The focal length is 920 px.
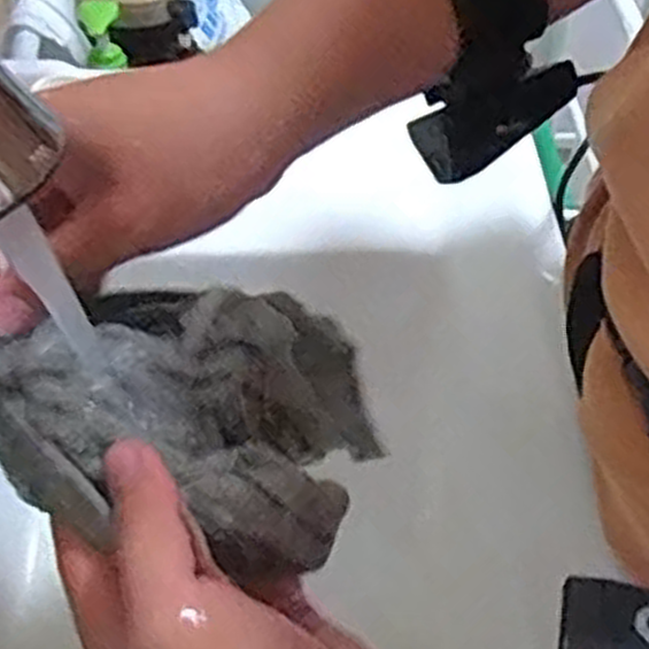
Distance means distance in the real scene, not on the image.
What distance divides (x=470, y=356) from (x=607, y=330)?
0.740ft

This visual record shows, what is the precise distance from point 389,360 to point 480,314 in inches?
2.47

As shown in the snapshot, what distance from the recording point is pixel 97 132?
30.1 centimetres

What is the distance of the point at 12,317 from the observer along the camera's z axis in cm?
31.9

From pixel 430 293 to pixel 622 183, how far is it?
28.7 cm

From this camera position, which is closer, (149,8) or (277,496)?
(277,496)

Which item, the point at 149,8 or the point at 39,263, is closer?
the point at 39,263

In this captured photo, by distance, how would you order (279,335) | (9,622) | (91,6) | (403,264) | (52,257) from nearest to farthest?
(52,257) < (279,335) < (9,622) < (403,264) < (91,6)

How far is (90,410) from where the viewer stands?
28.9cm

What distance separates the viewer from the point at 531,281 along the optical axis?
1.827 ft

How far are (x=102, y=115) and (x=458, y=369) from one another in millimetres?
313

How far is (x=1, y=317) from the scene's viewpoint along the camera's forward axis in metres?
0.318

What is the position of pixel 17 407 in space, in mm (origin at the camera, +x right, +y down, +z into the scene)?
(-96, 26, 293)

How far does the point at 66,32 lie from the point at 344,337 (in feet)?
1.570

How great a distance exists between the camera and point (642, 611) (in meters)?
0.252

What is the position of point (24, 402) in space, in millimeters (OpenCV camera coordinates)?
(-94, 24, 294)

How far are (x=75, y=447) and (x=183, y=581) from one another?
0.061 meters

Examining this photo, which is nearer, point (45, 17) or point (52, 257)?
point (52, 257)

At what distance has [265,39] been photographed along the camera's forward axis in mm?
319

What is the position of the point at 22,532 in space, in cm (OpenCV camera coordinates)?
(-16.6, 11.5, 51.9)

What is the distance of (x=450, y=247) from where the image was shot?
1.835ft

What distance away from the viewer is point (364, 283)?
557mm

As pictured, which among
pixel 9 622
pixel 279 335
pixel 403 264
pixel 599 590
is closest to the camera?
pixel 599 590
